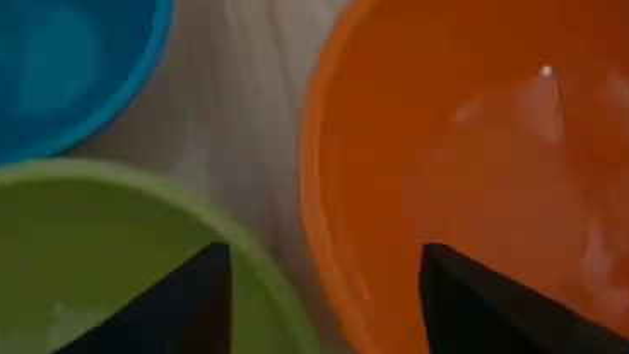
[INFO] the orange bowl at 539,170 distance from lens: 0.29 m
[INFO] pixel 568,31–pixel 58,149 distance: 0.24 m
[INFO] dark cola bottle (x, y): Not found
